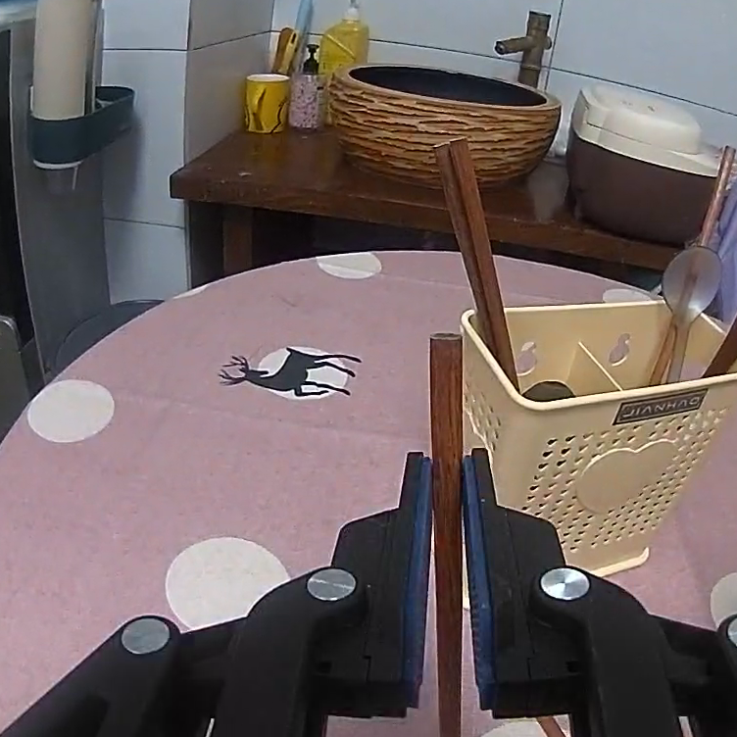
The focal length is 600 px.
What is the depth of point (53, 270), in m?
0.79
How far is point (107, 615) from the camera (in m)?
0.25
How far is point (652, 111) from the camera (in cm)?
78.1
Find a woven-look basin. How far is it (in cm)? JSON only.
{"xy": [388, 116], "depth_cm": 82.9}
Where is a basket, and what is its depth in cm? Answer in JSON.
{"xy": [606, 461], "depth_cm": 26.3}
